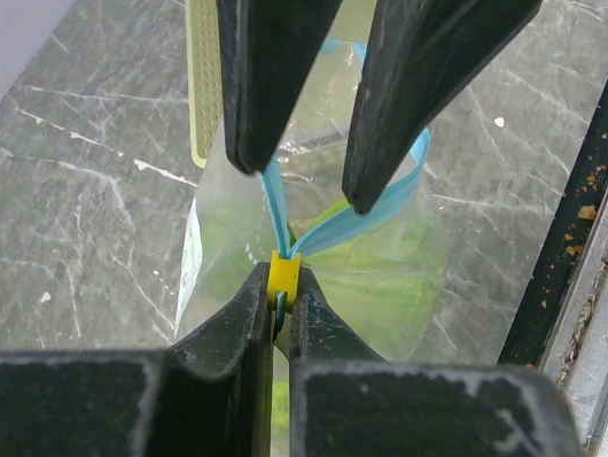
Q: Compared with the point at (427, 342), is the point at (112, 209) closer to the camera?
(1) No
(2) Yes
A: (1) No
Q: quick check: the point at (174, 226) or the point at (480, 292) closer to cam?
(1) the point at (480, 292)
(2) the point at (174, 226)
A: (1) the point at (480, 292)
Q: Estimate the real-world distance between the point at (112, 209) and the point at (177, 208).
(1) 5.0cm
(2) 8.2cm
(3) 13.4cm
(4) 22.0cm
A: (2) 8.2cm
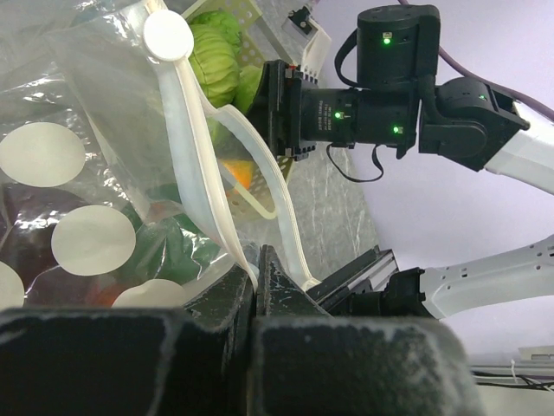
Q: Compared with the point at (536, 274), is the point at (94, 320) closer to the camera?
(1) No
(2) Yes
A: (2) Yes
Q: quick check: the point at (482, 115) or the point at (425, 252) closer to cam?
(1) the point at (482, 115)
(2) the point at (425, 252)
A: (1) the point at (482, 115)
Q: Estimate the real-world distance between the point at (536, 274) and the point at (94, 320).
(1) 50.5cm
(2) 29.0cm
A: (1) 50.5cm
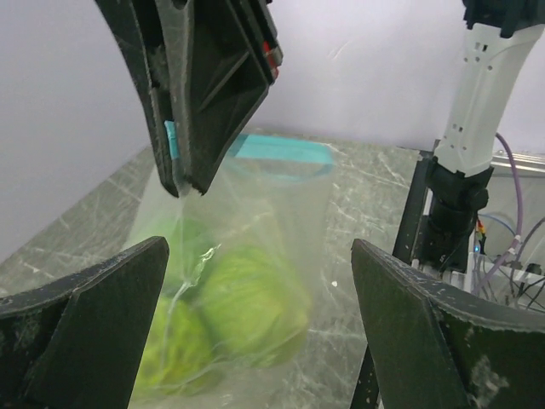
Q: Compared with the point at (170, 118), is the point at (96, 378) closer to the camera?
(1) No
(2) Yes
A: (2) Yes
Q: quick check: the point at (25, 14) or the point at (93, 30) closer to cam?
(1) the point at (25, 14)
(2) the point at (93, 30)
A: (1) the point at (25, 14)
Q: Estimate the real-world distance between the point at (96, 378) and the point at (170, 118).
(1) 10.8cm
(2) 5.9cm
A: (1) 10.8cm
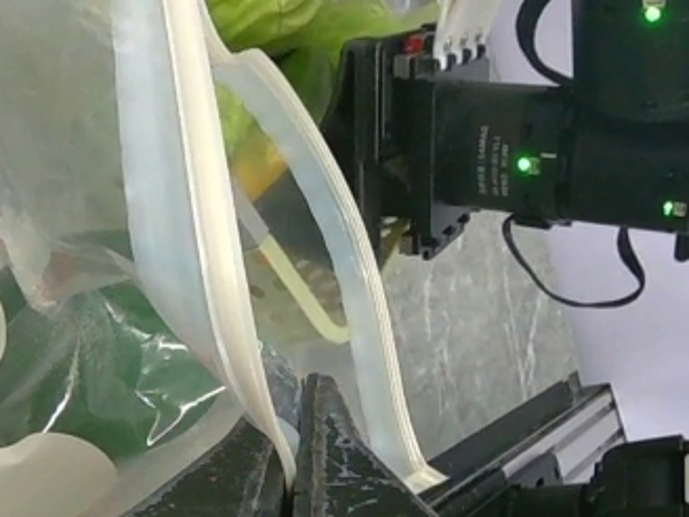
Q: Compared with the point at (549, 185), is the point at (618, 32) closer to the camera?
(1) No
(2) Yes
A: (2) Yes
Q: quick check: the point at (421, 204) or the point at (242, 444) closer to cam?
(1) the point at (242, 444)
(2) the point at (421, 204)
A: (1) the point at (242, 444)
Q: Estimate the real-world distance between the point at (620, 66) and the point at (423, 368).
(1) 49.3cm
(2) 32.4cm
A: (2) 32.4cm
